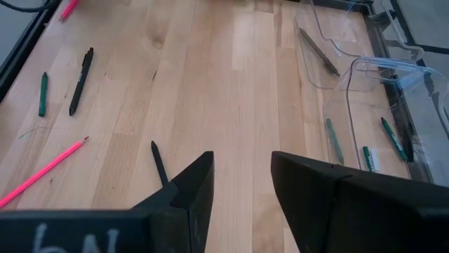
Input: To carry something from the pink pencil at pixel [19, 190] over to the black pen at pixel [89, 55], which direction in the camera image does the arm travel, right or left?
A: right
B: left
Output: A: right
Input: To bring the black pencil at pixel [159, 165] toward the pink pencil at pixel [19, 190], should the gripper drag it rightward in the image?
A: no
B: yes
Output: A: no
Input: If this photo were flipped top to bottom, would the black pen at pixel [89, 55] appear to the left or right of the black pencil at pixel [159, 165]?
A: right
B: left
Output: B: left
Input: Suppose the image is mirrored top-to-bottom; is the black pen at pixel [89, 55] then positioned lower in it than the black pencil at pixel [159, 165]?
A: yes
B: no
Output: A: yes
